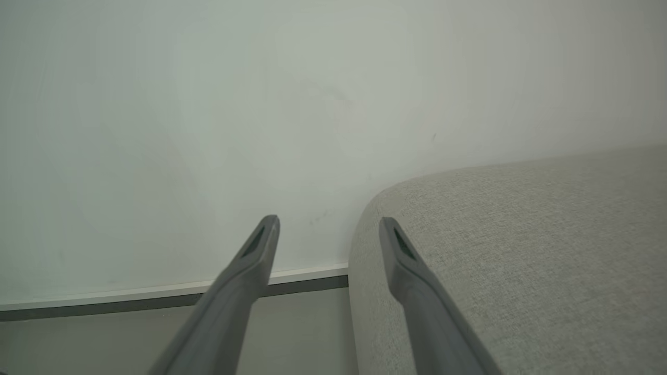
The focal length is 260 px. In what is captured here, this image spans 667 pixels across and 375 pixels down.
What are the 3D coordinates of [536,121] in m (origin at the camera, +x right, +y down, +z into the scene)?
(0.361, -0.153, 0.430)

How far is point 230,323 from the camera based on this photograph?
0.068 m

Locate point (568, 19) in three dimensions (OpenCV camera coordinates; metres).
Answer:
(0.353, -0.281, 0.347)

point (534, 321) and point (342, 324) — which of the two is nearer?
point (534, 321)

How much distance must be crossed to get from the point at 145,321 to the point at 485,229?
70.2 centimetres

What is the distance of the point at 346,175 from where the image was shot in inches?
18.39

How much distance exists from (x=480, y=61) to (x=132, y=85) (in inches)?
20.75

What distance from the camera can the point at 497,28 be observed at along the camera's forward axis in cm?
35.5

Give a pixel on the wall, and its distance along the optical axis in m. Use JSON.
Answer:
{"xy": [208, 104], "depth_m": 0.390}

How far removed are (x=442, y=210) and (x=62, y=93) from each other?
56.0 cm

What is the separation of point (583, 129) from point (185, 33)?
2.226 ft

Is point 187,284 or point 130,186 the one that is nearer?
point 130,186

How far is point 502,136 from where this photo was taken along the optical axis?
1.449 ft

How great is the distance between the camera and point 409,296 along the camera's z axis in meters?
0.077

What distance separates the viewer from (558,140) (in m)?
0.451

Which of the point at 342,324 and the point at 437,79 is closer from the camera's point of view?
the point at 437,79

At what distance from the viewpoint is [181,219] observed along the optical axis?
0.493 m

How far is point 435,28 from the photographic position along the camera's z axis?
0.353m
